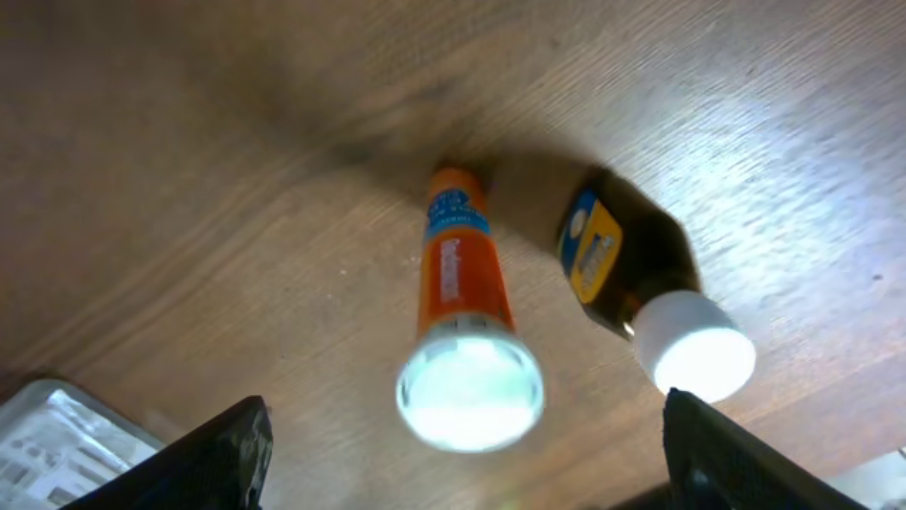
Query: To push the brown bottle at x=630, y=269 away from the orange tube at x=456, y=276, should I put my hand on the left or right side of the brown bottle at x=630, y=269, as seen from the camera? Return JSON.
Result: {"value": "left"}
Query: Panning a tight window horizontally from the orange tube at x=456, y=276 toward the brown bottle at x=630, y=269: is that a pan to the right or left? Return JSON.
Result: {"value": "right"}
